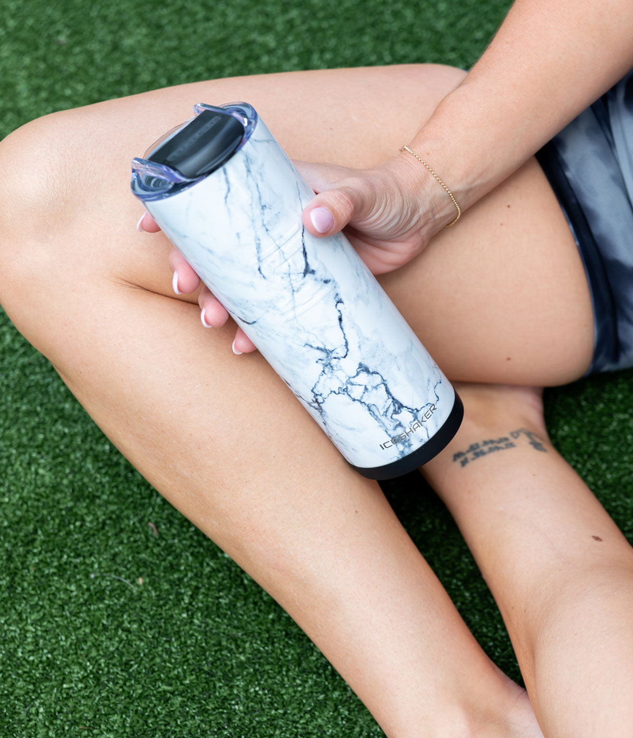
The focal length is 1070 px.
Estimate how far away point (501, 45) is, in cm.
62.8
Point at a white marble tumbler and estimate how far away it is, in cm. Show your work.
Location: (297, 291)
Endpoints: (175, 129), (427, 459)
Span in the image = sqrt((427 - 175)**2 + (459 - 129)**2) = 415 px
Real span ~ 21.3 cm
Distance from the camera = focal length * real span / span in the image = 1070 * 21.3 / 415 = 54.9 cm
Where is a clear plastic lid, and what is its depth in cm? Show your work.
Location: (186, 172)
Endpoints: (133, 191), (252, 107)
Span in the image = sqrt((252 - 133)**2 + (191 - 107)**2) = 146 px
Real span ~ 7.1 cm
Distance from the camera = focal length * real span / span in the image = 1070 * 7.1 / 146 = 52.0 cm
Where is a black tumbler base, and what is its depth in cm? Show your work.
Location: (422, 451)
Endpoints: (367, 478), (463, 417)
Span in the image = sqrt((463 - 367)**2 + (478 - 417)**2) = 114 px
Real span ~ 6.3 cm
Distance from the camera = focal length * real span / span in the image = 1070 * 6.3 / 114 = 59.1 cm
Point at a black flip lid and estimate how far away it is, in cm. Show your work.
Location: (201, 145)
Endpoints: (151, 161), (241, 124)
Span in the image = sqrt((241 - 151)**2 + (161 - 124)**2) = 97 px
Real span ~ 4.7 cm
Distance from the camera = focal length * real span / span in the image = 1070 * 4.7 / 97 = 51.8 cm
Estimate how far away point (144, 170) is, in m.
0.525
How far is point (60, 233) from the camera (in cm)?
61.6
